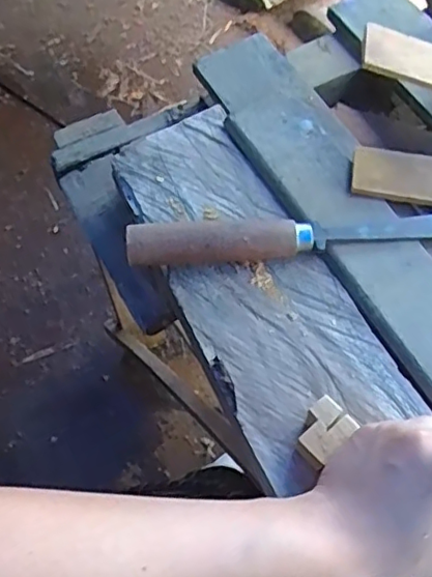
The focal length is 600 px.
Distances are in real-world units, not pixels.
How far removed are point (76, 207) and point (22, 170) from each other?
85.1 cm

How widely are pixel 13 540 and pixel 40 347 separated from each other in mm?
921

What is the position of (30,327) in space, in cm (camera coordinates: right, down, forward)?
(-35.2, 7.4, 115.8)

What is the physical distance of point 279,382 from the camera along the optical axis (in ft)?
1.387

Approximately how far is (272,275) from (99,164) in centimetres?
22.9

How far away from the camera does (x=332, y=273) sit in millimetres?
455

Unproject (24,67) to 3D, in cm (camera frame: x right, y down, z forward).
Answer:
(-48.3, -55.7, 151.3)

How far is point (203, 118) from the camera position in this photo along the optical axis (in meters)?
0.533

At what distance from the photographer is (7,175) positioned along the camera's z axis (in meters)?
1.349

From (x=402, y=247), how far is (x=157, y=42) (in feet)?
4.180

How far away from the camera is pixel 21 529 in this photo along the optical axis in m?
0.261

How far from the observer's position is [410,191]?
47.6cm

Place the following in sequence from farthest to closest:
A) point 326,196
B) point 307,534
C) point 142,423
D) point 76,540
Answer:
point 142,423 > point 326,196 > point 307,534 > point 76,540

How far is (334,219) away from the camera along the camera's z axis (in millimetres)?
462

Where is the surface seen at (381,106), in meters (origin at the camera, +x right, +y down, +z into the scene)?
(0.169, -0.186, 0.603)

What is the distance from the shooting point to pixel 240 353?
0.432 metres

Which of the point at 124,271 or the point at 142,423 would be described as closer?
the point at 124,271

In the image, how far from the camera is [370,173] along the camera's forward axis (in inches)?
18.85

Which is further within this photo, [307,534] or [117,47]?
[117,47]

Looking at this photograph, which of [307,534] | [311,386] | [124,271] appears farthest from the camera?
[124,271]

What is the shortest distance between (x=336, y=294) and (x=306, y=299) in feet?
0.075

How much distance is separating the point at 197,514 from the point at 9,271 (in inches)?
39.47

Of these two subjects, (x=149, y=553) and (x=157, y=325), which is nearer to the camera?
(x=149, y=553)
